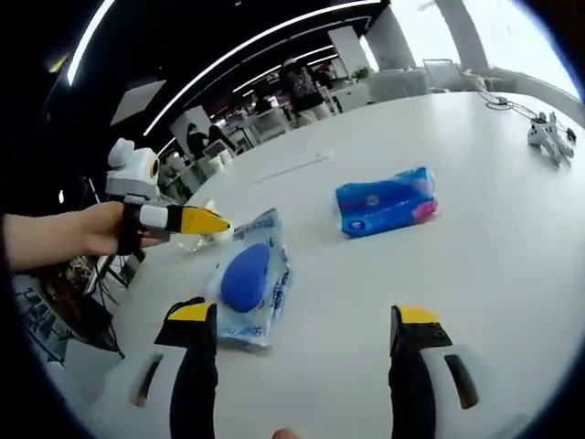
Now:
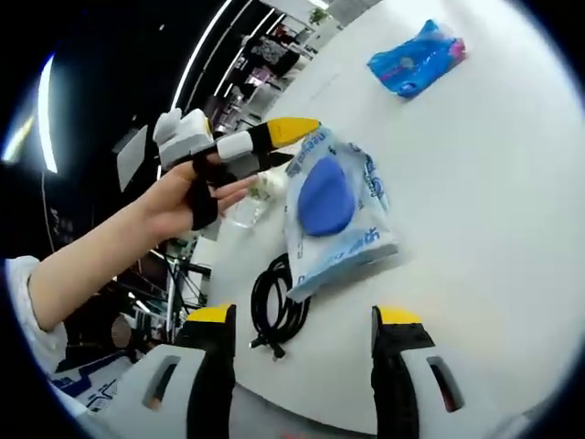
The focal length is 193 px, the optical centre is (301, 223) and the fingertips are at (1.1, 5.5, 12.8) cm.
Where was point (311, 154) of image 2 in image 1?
[257, 232]
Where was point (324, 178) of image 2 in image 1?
[252, 263]
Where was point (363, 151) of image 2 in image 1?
[287, 263]
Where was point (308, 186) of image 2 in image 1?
[240, 258]
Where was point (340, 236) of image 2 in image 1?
[240, 315]
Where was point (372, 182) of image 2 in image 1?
[277, 294]
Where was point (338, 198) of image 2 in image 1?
[252, 287]
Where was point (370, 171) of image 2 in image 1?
[282, 284]
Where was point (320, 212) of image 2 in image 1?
[236, 287]
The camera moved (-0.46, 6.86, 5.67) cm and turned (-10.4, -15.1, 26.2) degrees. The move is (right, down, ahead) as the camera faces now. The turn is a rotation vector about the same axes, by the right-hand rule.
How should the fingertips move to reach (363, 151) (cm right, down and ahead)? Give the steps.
Match in image 1: (287, 263)
Lens distortion: too large to triangulate
Estimated depth ≈ 17.7 cm
Right of the camera ≈ 6.2 cm
Down from the camera ≈ -7.2 cm
Offset = (right, down, depth) - fingertips = (6.2, -7.2, 17.7) - (1.1, 5.5, 12.8) = (5.1, -12.7, 4.9) cm
Would closing now pinch that exact spot? no
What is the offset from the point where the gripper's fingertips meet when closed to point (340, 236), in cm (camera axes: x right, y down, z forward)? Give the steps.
Match in image 1: (240, 315)
Lens distortion: too large to triangulate
Estimated depth ≈ 16.9 cm
Right of the camera = (x - centre x) * depth / focal length = (340 - 301) * 16.9 / 193 = 3.4 cm
Down from the camera = (y - centre y) * depth / focal length = (236 - 223) * 16.9 / 193 = 1.1 cm
Offset = (right, down, depth) - fingertips = (3.4, 1.1, 16.9) - (1.1, 5.5, 12.8) = (2.3, -4.4, 4.1) cm
Would closing now pinch that exact spot? no
